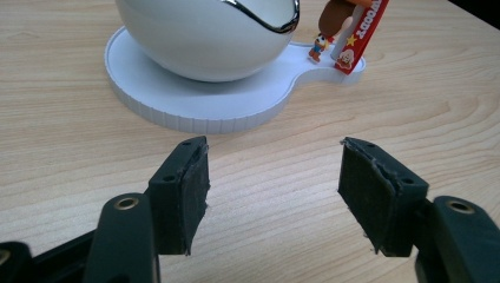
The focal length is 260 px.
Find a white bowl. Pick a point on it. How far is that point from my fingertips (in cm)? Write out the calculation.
Where the fingertips would meet: at (271, 158), depth ≈ 11.4 cm
White bowl: at (212, 39), depth ≈ 15.4 cm
Ahead = object depth - fingertip depth = 15.4 - 11.4 = 4.0 cm
Right of the fingertips ≈ -3.2 cm
Down from the fingertips ≈ -6.9 cm
Distance = √(ahead² + right² + down²) = √(4.0² + (-3.2)² + (-6.9)²) = 8.6 cm
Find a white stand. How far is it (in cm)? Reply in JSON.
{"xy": [191, 106], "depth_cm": 19.1}
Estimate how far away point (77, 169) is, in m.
0.158
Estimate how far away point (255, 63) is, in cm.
18.1
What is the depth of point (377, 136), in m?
0.229
